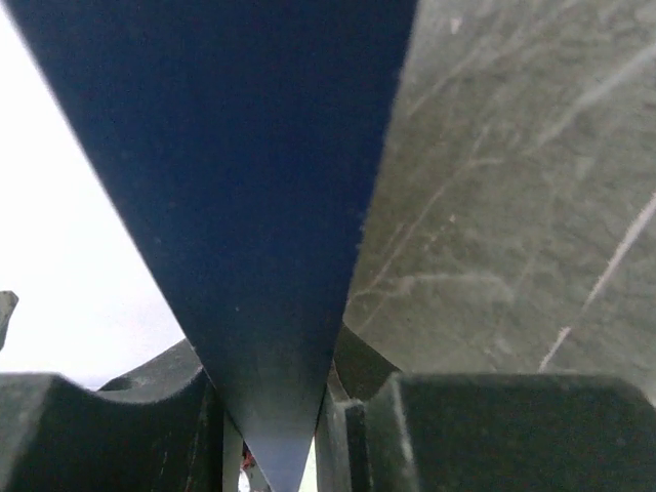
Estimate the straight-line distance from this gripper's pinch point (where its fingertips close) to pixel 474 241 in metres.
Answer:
0.159

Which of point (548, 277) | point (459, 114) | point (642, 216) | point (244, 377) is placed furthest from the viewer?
point (459, 114)

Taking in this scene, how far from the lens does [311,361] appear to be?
0.258 feet

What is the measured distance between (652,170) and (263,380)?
187mm

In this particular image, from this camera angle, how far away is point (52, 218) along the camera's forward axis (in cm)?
62.4

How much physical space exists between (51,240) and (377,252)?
535mm

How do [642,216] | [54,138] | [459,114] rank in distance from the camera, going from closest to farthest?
[642,216], [459,114], [54,138]

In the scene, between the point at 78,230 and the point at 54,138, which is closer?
the point at 54,138

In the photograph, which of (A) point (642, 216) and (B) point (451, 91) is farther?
(B) point (451, 91)

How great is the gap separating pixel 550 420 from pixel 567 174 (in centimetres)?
21.9

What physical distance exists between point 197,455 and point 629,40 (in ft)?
0.779

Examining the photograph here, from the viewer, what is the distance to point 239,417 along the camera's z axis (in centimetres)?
10.0

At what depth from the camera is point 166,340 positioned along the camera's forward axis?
80.7 cm

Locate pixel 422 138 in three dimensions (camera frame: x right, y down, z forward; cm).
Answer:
(6.8, -7.7, 32.4)

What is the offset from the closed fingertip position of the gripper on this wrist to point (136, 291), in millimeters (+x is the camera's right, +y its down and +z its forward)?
(-309, 59, 583)

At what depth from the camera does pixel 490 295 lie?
0.254 meters

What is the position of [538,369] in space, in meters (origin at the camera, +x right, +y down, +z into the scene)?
(0.102, 0.060, 0.222)

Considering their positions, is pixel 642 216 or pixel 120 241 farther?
pixel 120 241

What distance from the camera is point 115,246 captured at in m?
0.677

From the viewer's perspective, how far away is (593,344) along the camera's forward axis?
0.658 feet

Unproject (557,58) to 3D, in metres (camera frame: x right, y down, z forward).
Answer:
(0.117, -0.096, 0.234)

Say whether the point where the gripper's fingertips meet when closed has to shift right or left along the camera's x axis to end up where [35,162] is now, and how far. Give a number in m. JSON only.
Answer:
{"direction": "left", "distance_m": 0.383}

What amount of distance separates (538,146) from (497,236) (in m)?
0.052

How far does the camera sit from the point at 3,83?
0.518 meters

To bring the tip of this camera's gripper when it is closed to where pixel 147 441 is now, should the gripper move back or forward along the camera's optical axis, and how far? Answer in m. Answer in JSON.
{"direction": "back", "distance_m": 0.099}

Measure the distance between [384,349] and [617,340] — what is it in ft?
0.556

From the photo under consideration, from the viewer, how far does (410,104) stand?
34.2 centimetres
